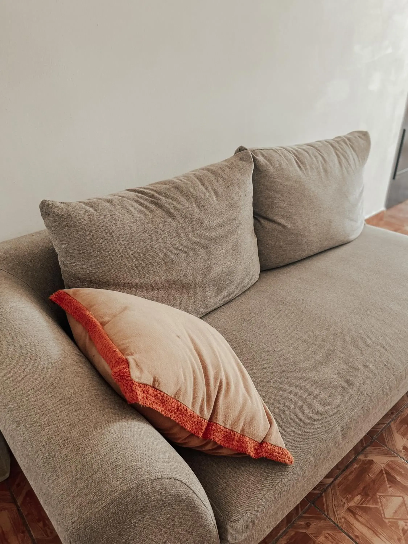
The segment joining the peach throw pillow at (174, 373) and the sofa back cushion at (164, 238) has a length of 0.46 meters.
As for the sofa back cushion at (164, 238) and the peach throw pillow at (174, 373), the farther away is the sofa back cushion.
